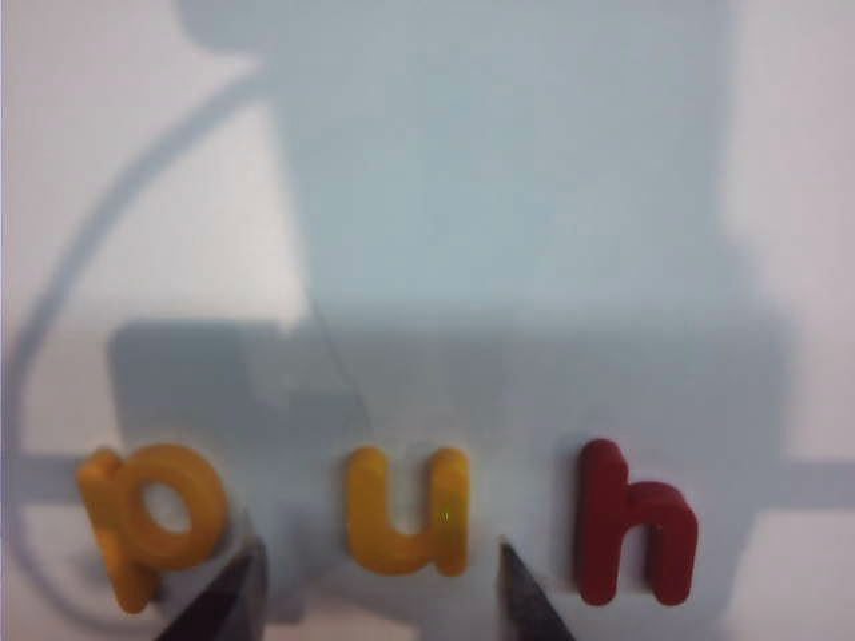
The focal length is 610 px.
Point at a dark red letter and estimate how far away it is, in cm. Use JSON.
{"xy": [612, 506], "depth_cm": 10.8}
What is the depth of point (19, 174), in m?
0.10
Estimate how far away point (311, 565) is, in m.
0.12
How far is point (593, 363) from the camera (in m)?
0.11
